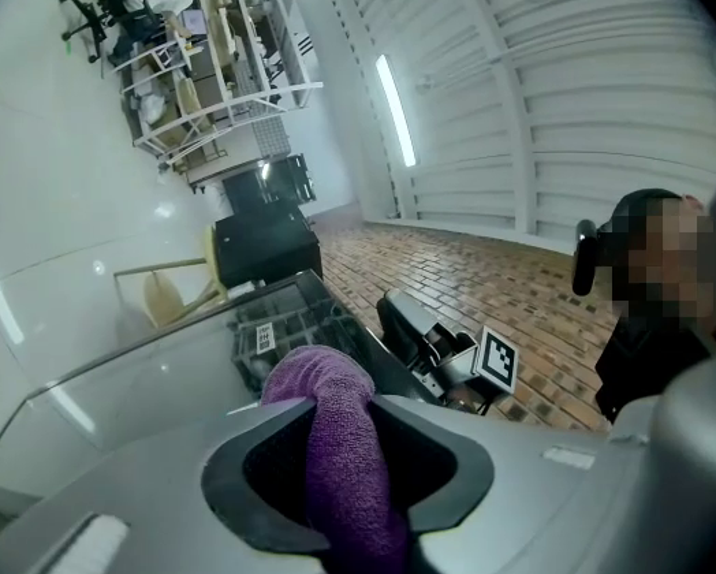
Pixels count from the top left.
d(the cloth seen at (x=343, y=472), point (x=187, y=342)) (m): 0.33
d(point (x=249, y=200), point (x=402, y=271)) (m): 3.95
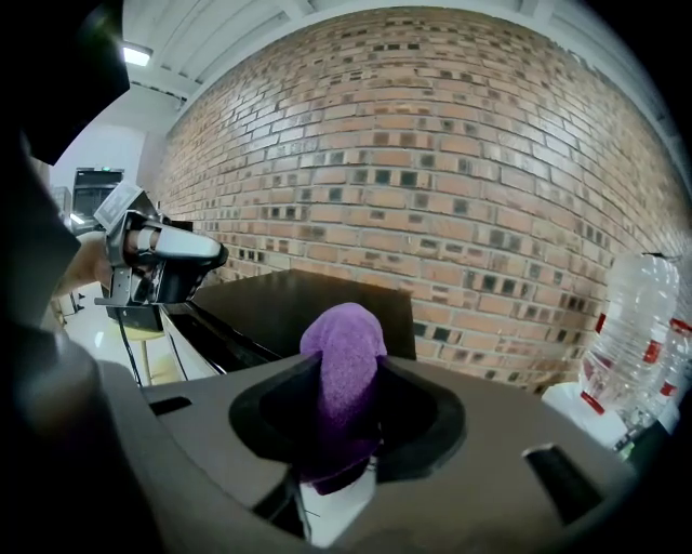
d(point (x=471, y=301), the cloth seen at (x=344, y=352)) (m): 0.47
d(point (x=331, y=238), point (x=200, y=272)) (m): 0.38
